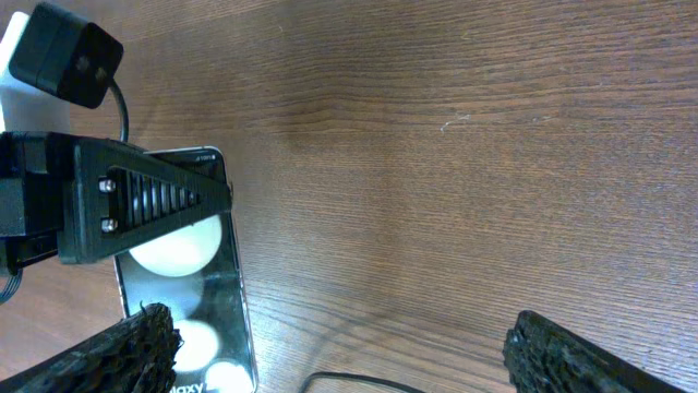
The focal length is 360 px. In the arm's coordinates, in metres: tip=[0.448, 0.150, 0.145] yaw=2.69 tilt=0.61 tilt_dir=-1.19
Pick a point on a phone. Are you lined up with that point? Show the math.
Phone: pixel (200, 290)
Where the gripper would land if it went straight down: (455, 243)
Error right in the image ≈ -0.140 m
Error up in the image ≈ -0.029 m
Image right, in the arm's axes = (cos(yaw), sin(yaw)) = (cos(2.69), sin(2.69)) = (-0.900, 0.436)
Image up, in the arm's axes = (-sin(yaw), cos(yaw)) = (-0.436, -0.900)
Move = error right × image right + error up × image up = -0.140 × (-0.900, 0.436) + (-0.029) × (-0.436, -0.900) = (0.139, -0.035) m
New position = tip + move = (0.448, 0.150) + (0.139, -0.035) = (0.587, 0.115) m
Distance to move = √(0.139² + (-0.035)²) = 0.143 m
Lined up (within 0.02 m)? 0.143 ≥ 0.02, so no
